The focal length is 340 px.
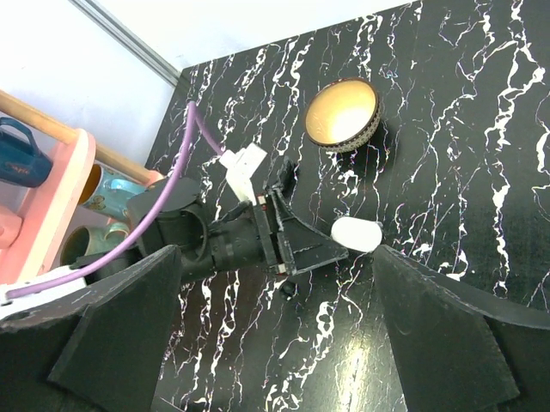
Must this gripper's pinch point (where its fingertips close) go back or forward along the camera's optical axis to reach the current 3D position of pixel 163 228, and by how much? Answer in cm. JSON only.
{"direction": "forward", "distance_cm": 18.1}

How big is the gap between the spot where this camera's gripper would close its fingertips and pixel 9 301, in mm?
262

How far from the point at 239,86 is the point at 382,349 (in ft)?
1.891

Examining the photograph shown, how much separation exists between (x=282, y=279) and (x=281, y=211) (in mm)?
143

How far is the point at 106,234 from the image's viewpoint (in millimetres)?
605

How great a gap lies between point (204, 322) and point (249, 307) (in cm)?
8.9

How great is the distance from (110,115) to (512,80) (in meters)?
0.770

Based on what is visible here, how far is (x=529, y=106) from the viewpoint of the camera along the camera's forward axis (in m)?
0.392

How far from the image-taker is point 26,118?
53.2 centimetres

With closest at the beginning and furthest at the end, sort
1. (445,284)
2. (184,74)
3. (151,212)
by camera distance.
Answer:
(445,284) < (151,212) < (184,74)

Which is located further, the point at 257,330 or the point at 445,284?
the point at 257,330

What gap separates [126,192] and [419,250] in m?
0.500

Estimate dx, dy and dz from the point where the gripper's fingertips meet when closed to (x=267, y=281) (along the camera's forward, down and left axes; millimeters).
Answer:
(350, 87, 14)

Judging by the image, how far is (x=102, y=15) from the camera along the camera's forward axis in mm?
728

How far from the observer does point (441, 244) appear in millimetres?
390

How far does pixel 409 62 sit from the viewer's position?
0.507 metres

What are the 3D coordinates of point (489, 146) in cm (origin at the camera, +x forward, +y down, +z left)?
(40.0, -7.6, -25.3)

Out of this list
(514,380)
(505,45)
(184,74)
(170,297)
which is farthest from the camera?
(184,74)

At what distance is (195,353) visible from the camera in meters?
0.522

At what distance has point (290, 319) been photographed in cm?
45.8

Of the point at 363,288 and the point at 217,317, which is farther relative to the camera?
the point at 217,317

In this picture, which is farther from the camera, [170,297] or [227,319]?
[227,319]

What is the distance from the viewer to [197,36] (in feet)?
2.476

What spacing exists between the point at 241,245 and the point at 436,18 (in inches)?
18.03

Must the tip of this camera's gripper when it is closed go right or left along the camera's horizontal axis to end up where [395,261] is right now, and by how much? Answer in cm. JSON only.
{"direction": "right", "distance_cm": 4.4}

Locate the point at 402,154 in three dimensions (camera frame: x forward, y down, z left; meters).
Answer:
(0.458, -0.075, -0.169)

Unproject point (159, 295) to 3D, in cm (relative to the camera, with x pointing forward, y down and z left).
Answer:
(12.3, 3.2, 4.4)
